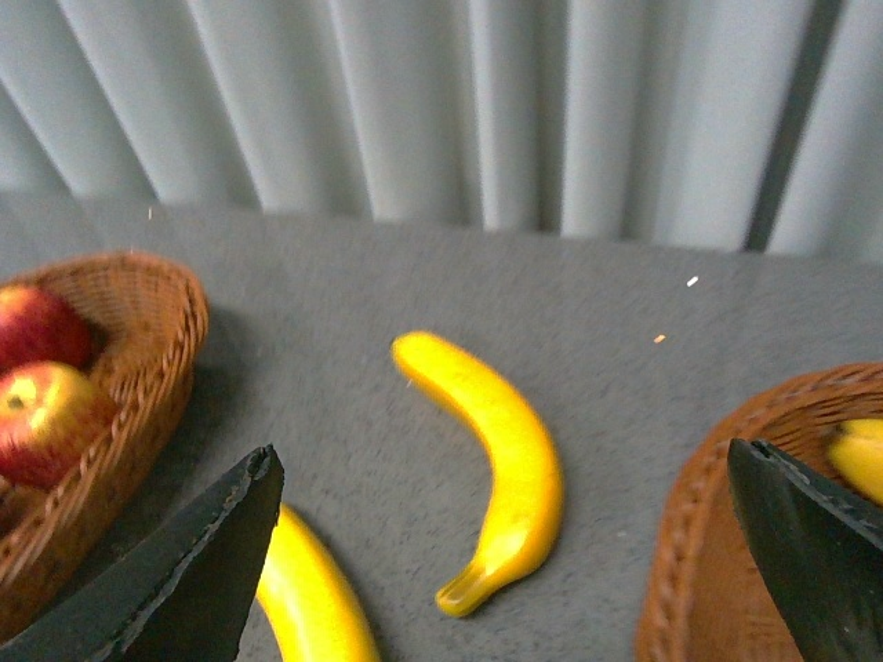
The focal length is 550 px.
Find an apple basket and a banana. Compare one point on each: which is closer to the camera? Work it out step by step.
Apple basket: pixel (142, 302), depth ≈ 45.0 cm
Banana: pixel (308, 600), depth ≈ 25.1 cm
Comparison: 25.1 < 45.0
Closer: banana
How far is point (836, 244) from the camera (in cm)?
44.4
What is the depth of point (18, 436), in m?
0.306
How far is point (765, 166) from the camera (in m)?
0.410
